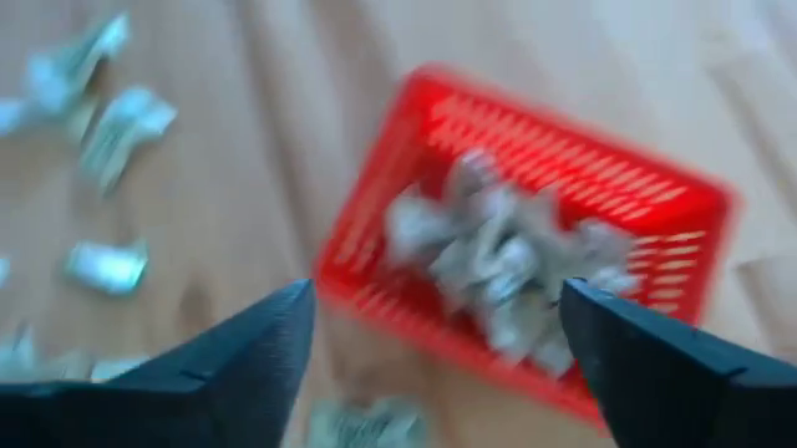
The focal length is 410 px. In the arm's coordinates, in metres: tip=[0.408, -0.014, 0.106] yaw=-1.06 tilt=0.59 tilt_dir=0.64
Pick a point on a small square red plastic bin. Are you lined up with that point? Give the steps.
Small square red plastic bin: at (620, 186)
Spot straight below the gripper: (443, 305)
Error right in the picture ≈ 0.086 m
Error up in the picture ≈ 0.056 m
Picture right, in the arm's axes = (cos(yaw), sin(yaw)) = (cos(-1.06), sin(-1.06)) = (0.489, -0.872)
Picture up, in the arm's axes = (-sin(yaw), cos(yaw)) = (0.872, 0.489)
Move = error right * picture right + error up * picture up = 0.086 * (0.489, -0.872) + 0.056 * (0.872, 0.489) = (0.091, -0.048) m
Goal = tip + move = (0.408, -0.014) + (0.091, -0.048) = (0.499, -0.062) m
Length of the move = sqrt(0.091^2 + (-0.048)^2) = 0.103 m
Lined up (within 0.02 m)? 0.103 >= 0.02, so no
